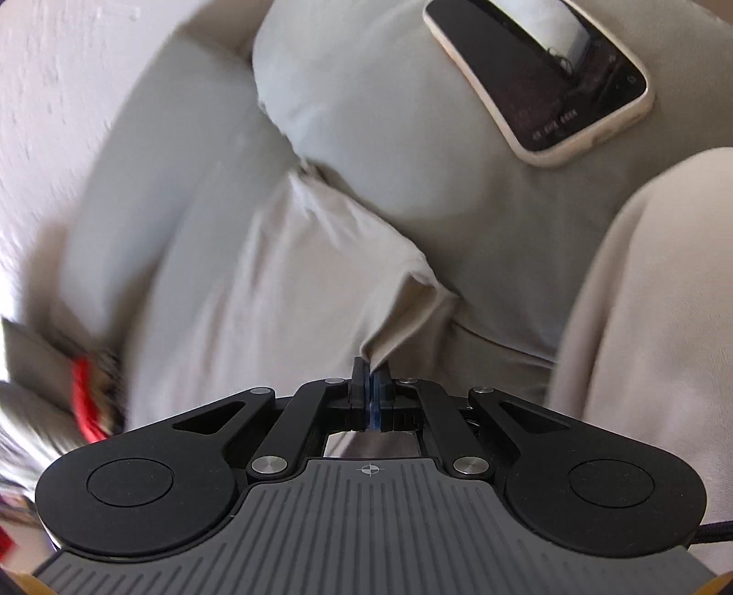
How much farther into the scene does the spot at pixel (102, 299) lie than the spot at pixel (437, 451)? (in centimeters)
about 57.5 centimeters
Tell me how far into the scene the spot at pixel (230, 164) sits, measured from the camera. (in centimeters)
about 40.5 centimeters
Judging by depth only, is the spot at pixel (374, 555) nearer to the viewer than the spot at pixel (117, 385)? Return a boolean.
true
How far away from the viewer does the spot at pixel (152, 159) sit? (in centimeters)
about 50.8 centimeters
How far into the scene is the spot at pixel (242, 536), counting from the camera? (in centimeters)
about 3.9 centimeters
